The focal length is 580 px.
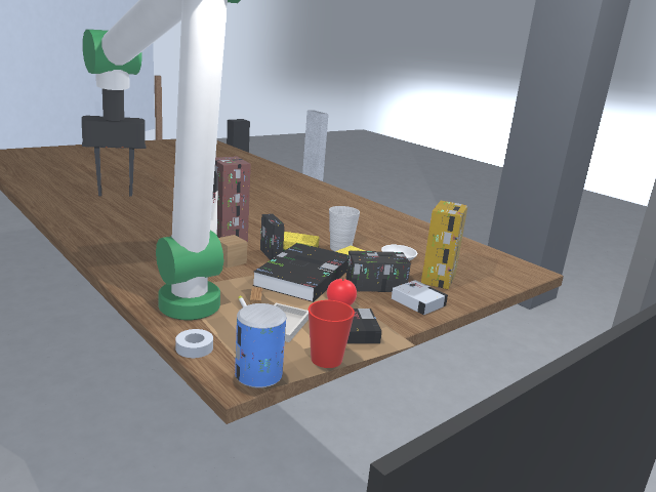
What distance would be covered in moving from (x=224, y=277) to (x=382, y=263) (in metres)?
0.337

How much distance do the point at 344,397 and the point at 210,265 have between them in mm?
1137

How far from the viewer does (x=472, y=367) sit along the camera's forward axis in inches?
90.30

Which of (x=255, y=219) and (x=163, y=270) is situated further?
(x=255, y=219)

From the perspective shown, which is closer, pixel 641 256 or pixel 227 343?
pixel 227 343

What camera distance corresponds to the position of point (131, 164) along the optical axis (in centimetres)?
132.4

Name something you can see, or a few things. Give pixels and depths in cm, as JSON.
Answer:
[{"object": "cup", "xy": [329, 332], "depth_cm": 91.5}, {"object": "can", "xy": [259, 344], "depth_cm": 85.0}, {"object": "box", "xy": [272, 236], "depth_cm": 132.3}]

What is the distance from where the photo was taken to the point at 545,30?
252.8 cm

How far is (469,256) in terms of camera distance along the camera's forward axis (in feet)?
4.867

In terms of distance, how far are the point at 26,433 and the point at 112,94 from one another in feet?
3.634

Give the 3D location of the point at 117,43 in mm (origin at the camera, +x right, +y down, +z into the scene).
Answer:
(-400, -384, 1103)

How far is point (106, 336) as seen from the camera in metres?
2.276

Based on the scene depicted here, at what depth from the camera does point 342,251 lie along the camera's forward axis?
1.367m

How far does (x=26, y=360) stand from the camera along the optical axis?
2.084 m

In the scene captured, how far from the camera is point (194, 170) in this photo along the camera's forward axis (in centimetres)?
95.9

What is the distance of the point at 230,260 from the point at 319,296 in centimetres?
23.3

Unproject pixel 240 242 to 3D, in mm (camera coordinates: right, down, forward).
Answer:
(-196, -8, 1297)

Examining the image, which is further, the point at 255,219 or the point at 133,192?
the point at 133,192
